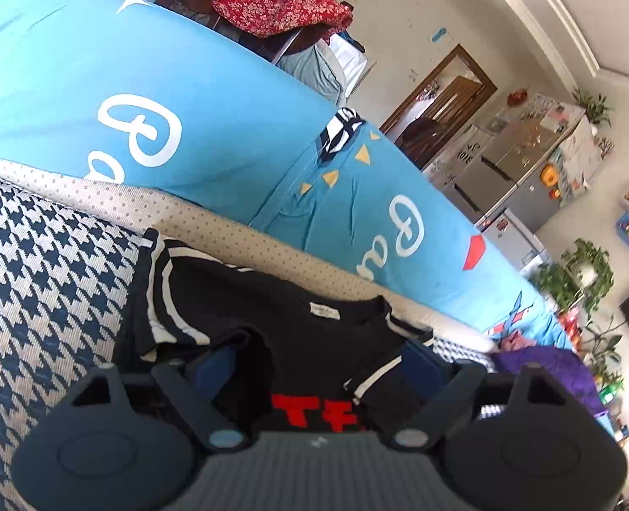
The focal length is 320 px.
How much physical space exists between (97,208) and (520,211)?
2.58 meters

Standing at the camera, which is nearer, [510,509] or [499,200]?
[510,509]

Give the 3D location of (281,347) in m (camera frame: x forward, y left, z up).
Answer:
(0.253, 0.027, -0.076)

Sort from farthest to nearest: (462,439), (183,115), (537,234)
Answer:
1. (537,234)
2. (183,115)
3. (462,439)

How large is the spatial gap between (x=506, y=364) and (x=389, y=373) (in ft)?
1.32

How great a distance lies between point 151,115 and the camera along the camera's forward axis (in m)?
0.22

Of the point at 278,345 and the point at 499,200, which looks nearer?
the point at 278,345

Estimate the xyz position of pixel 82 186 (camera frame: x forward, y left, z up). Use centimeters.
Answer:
(20.7, 19.4, 6.1)

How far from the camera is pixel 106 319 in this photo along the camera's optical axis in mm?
179

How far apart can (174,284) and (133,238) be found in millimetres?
69

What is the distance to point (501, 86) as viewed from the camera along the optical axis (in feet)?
10.88

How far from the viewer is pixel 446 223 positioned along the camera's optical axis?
0.41 metres

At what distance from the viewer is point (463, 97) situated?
3573mm

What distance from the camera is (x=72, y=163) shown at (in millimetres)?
195

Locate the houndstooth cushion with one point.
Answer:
[37,276]

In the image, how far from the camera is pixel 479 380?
7.4cm

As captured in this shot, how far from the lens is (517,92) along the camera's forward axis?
3037 millimetres

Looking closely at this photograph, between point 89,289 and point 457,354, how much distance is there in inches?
21.38
